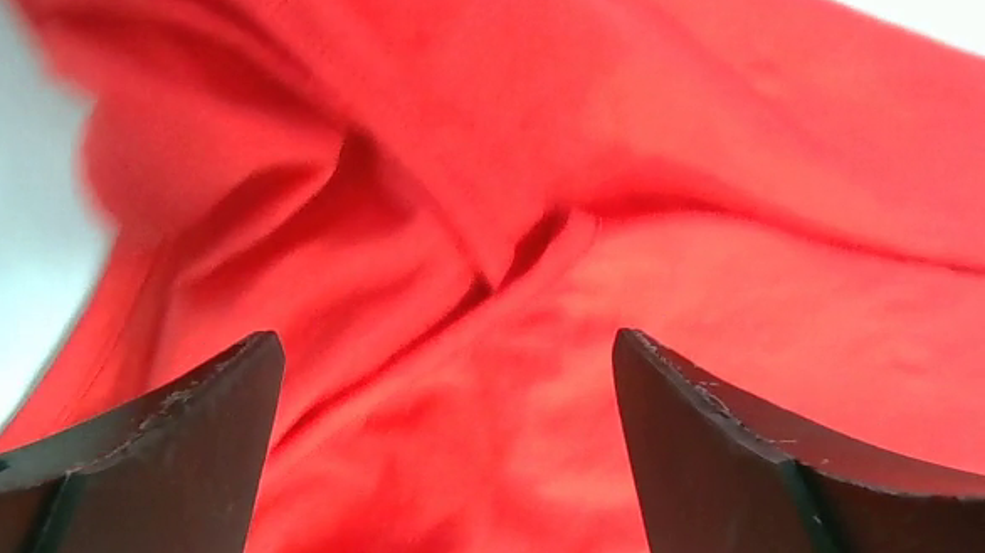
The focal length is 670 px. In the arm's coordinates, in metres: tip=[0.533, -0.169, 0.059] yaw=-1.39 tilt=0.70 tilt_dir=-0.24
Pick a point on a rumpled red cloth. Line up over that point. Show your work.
Rumpled red cloth: pixel (582, 113)
Where the gripper would land: (405, 303)
Offset right in the picture ≈ 0.049 m
Offset up in the picture ≈ 0.048 m
Picture right, in the arm's axes = (cos(yaw), sin(yaw)) = (cos(-1.39), sin(-1.39)) = (0.180, -0.984)
Picture up, in the arm's axes = (-sin(yaw), cos(yaw)) = (0.984, 0.180)
Move = offset right * picture right + offset up * picture up = 0.049 * (0.180, -0.984) + 0.048 * (0.984, 0.180) = (0.056, -0.040) m
Target = tip + move = (0.533, -0.169) + (0.056, -0.040) = (0.589, -0.209) m
Length of the move = sqrt(0.056^2 + (-0.040)^2) = 0.069 m
Lined up to begin with (within 0.02 m)? 0.069 >= 0.02, so no
